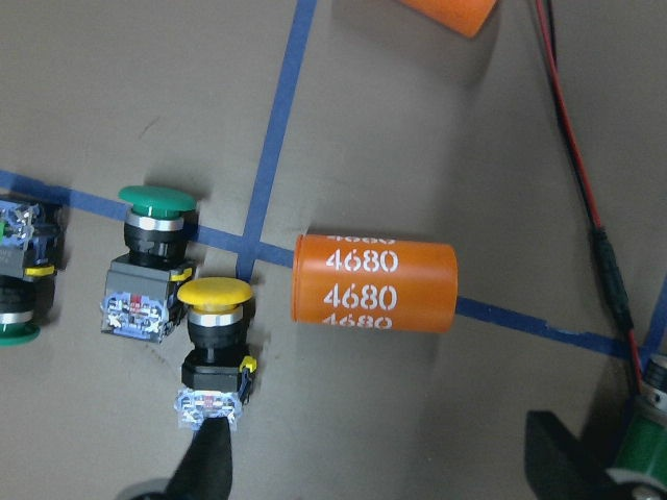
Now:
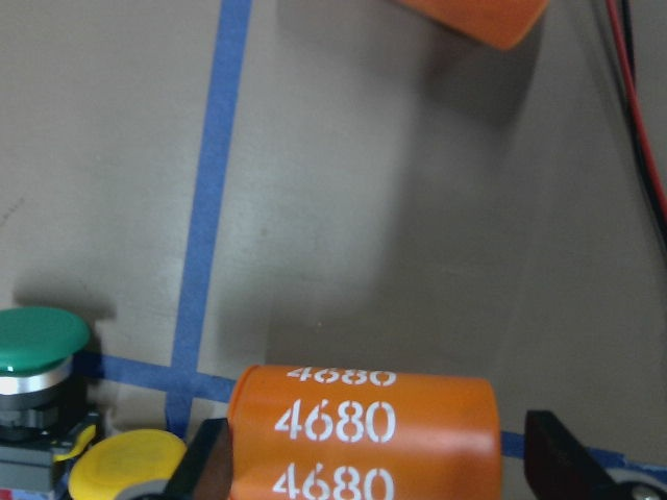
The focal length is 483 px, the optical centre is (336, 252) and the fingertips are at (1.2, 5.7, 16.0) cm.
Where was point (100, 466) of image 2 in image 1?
[198, 286]
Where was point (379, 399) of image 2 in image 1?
[387, 249]
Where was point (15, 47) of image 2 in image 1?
[165, 18]
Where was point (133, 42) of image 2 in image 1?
[240, 20]
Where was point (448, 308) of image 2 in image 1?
[429, 208]
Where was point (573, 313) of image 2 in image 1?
[512, 216]
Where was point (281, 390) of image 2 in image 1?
[326, 244]
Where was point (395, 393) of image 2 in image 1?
[396, 247]
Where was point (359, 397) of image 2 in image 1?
[375, 248]
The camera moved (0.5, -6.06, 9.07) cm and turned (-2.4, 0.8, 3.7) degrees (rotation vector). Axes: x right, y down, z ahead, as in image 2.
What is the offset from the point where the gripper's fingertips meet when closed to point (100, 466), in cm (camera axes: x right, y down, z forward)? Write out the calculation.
Match in image 1: (198, 286)
Lens distortion: small
Without the rotation = (198, 286) rotated by (2.4, -0.8, -3.7) degrees = (193, 275)
Parallax in y = 275 - 466 = -191 px
Pixels from centre = 275 - 252 = 23 px
Depth = (focal length * move down - pixels from centre * move ahead) / parallax = (483 * (-6.06) - 23 * 9.07) / (-191) = (-2926.98 - 208.61) / (-191) = -3135.59 / (-191) = 16.4 cm
Right of the camera = (x - centre x) * depth / focal length = (100 - 336) * 16.4 / 483 = -8.0 cm
Down from the camera = (y - centre y) * depth / focal length = (466 - 252) * 16.4 / 483 = 7.3 cm
Offset = (right, down, depth) - fingertips = (-8.0, 7.3, 16.4) - (1.2, 5.7, 16.0) = (-9.2, 1.6, 0.4) cm
Between the fingers? no
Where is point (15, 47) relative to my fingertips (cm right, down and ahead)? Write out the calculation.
Match in image 1: (165, 18)
Lens distortion: small
Without the rotation = (165, 18) rotated by (2.4, -0.8, -3.7) degrees = (138, 3)
Parallax in x = 138 - 15 = 123 px
Pixels from centre = 138 - 336 = -198 px
Depth = (focal length * move right - pixels from centre * move ahead) / parallax = (483 * 0.5 - (-198) * 9.07) / 123 = (241.5 - (-1795.86)) / 123 = 2037.36 / 123 = 16.6 cm
Right of the camera = (x - centre x) * depth / focal length = (15 - 336) * 16.6 / 483 = -11.0 cm
Down from the camera = (y - centre y) * depth / focal length = (47 - 252) * 16.6 / 483 = -7.0 cm
Offset = (right, down, depth) - fingertips = (-11.0, -7.0, 16.6) - (1.2, 5.7, 16.0) = (-12.2, -12.7, 0.6) cm
Between the fingers? no
